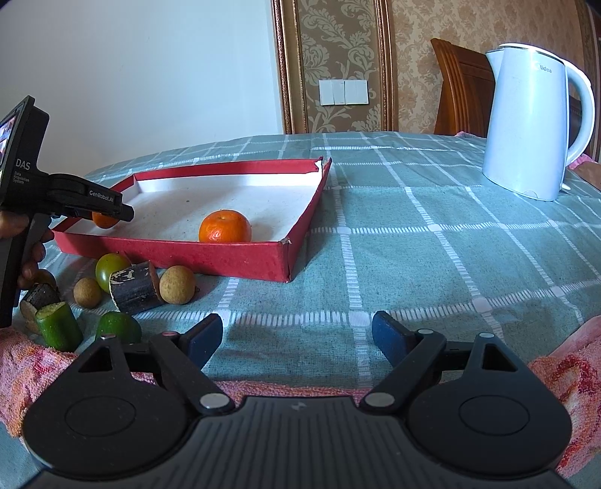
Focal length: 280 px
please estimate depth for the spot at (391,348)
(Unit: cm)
10.6 cm.
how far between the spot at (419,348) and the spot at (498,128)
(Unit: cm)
41.6 cm.
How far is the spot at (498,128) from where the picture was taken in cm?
31.5 cm.
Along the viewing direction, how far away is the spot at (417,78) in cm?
89.2 cm.
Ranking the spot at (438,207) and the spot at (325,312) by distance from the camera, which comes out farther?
The spot at (438,207).
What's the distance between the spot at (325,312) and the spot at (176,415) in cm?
13.4 cm.
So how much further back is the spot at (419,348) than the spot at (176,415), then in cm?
3.0 cm.
